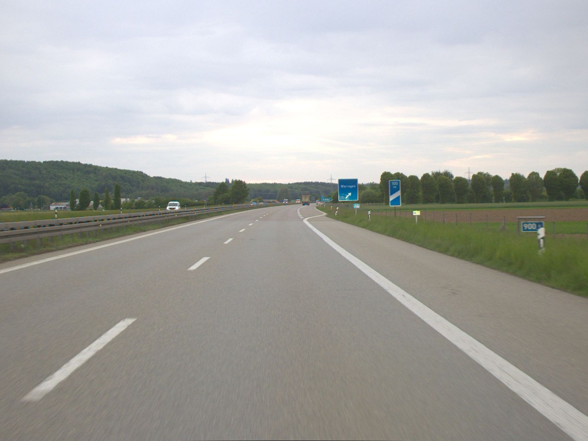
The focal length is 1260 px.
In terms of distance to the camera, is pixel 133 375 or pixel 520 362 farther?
pixel 520 362

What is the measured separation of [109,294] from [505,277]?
8896mm

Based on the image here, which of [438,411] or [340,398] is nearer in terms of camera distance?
[438,411]

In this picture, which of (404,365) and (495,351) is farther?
(495,351)

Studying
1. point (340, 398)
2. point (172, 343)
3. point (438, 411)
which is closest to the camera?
point (438, 411)

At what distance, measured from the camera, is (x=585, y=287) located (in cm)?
2165

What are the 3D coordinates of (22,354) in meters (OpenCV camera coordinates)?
(-2.60, 1.27, 12.08)

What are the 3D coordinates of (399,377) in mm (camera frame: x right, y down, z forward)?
(893, 1325, 10709)

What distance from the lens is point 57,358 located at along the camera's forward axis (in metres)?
11.7

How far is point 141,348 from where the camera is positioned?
12623 millimetres

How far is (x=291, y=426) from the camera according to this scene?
8.34 metres

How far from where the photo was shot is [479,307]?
58.1ft

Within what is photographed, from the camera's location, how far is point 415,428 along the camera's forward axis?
8.40m

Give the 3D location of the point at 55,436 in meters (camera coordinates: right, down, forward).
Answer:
(-1.50, 1.35, 7.90)

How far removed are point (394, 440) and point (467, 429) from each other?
1.93ft

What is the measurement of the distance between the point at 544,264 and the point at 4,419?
1834 cm

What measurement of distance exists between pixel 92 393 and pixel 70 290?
10.6 m

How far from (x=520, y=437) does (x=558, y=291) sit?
13.6 metres

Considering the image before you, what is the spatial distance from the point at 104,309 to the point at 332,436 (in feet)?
30.5

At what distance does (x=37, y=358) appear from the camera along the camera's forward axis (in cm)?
1167

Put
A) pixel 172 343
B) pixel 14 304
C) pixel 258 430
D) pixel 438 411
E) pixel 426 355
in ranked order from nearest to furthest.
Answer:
pixel 258 430
pixel 438 411
pixel 426 355
pixel 172 343
pixel 14 304

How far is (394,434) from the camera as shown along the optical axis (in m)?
8.09

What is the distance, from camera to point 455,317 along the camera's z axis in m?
16.3
